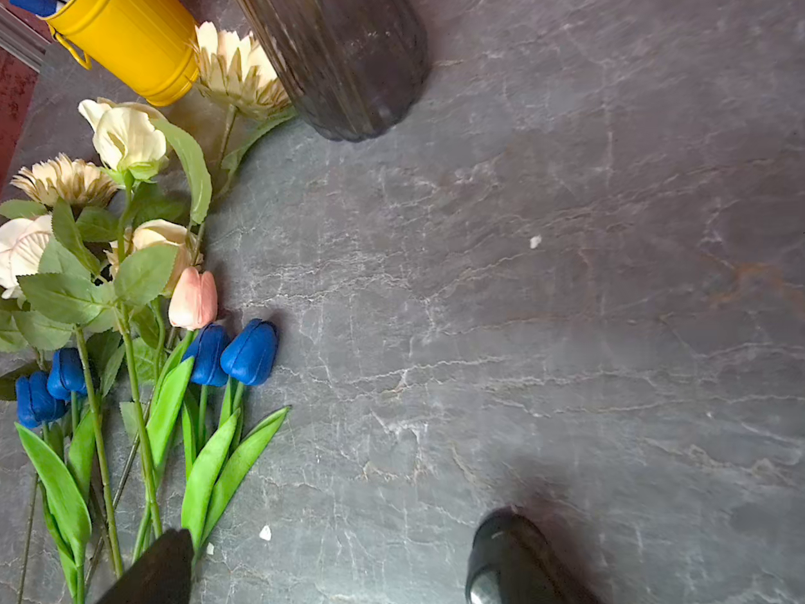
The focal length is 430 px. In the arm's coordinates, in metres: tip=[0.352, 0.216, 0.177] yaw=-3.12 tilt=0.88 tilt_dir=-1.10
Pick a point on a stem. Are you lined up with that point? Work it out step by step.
Stem: at (104, 469)
Going straight down, the gripper lands at: (483, 499)
Gap right in the picture ~ -0.285 m
Gap up in the picture ~ 0.010 m
Picture right, in the arm's axes = (cos(yaw), sin(yaw)) = (cos(-3.12), sin(-3.12)) = (-1.000, -0.022)
Picture up, in the arm's axes = (-sin(yaw), cos(yaw)) = (0.022, -1.000)
Move = gap right * picture right + gap up * picture up = -0.285 * (-1.000, -0.022) + 0.010 * (0.022, -1.000) = (0.285, -0.004) m
Goal = tip + move = (0.352, 0.216) + (0.285, -0.004) = (0.637, 0.212) m
Distance to move = sqrt(0.285**2 + (-0.004)**2) = 0.285 m
Lined up (within 0.02 m)? 0.285 >= 0.02, so no
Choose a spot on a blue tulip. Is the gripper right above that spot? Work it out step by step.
Blue tulip: at (250, 354)
Going straight down, the gripper lands at: (483, 499)
Gap right in the picture ~ -0.139 m
Gap up in the picture ~ 0.081 m
Picture right, in the arm's axes = (cos(yaw), sin(yaw)) = (cos(-3.12), sin(-3.12)) = (-1.000, -0.022)
Picture up, in the arm's axes = (-sin(yaw), cos(yaw)) = (0.022, -1.000)
Move = gap right * picture right + gap up * picture up = -0.139 * (-1.000, -0.022) + 0.081 * (0.022, -1.000) = (0.141, -0.078) m
Goal = tip + move = (0.352, 0.216) + (0.141, -0.078) = (0.493, 0.138) m
Distance to move = sqrt(0.141**2 + (-0.078)**2) = 0.161 m
Lined up (within 0.02 m)? 0.161 >= 0.02, so no
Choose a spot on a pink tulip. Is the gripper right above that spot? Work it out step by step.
Pink tulip: at (194, 300)
Going straight down, the gripper lands at: (483, 499)
Gap right in the picture ~ -0.194 m
Gap up in the picture ~ 0.125 m
Picture right, in the arm's axes = (cos(yaw), sin(yaw)) = (cos(-3.12), sin(-3.12)) = (-1.000, -0.022)
Picture up, in the arm's axes = (-sin(yaw), cos(yaw)) = (0.022, -1.000)
Move = gap right * picture right + gap up * picture up = -0.194 * (-1.000, -0.022) + 0.125 * (0.022, -1.000) = (0.197, -0.121) m
Goal = tip + move = (0.352, 0.216) + (0.197, -0.121) = (0.549, 0.095) m
Distance to move = sqrt(0.197**2 + (-0.121)**2) = 0.231 m
Lined up (within 0.02 m)? 0.231 >= 0.02, so no
